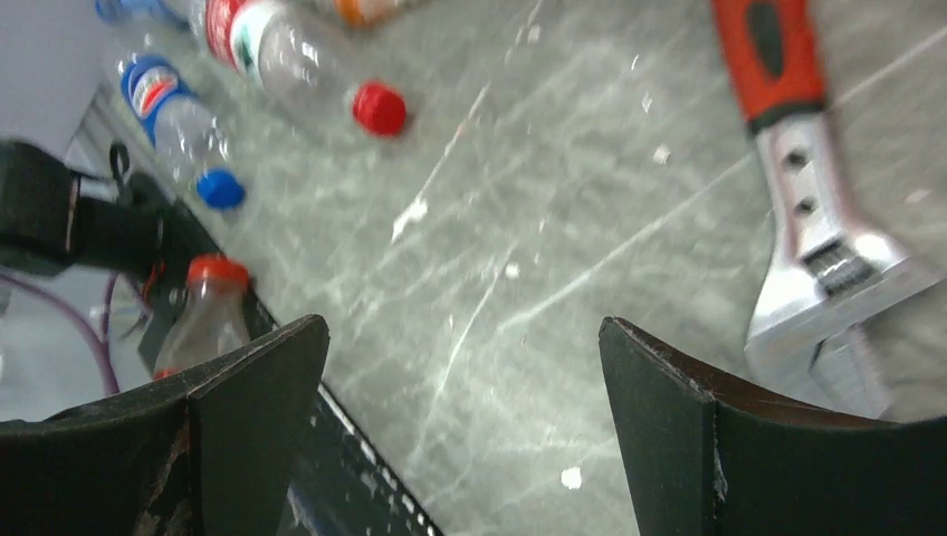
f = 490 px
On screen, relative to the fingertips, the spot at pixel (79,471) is lower.
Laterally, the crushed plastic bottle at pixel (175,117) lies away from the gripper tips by 10 inches to the left.
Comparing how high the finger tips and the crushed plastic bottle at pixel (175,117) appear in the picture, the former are lower.
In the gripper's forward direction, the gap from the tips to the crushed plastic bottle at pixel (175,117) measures 11 inches.
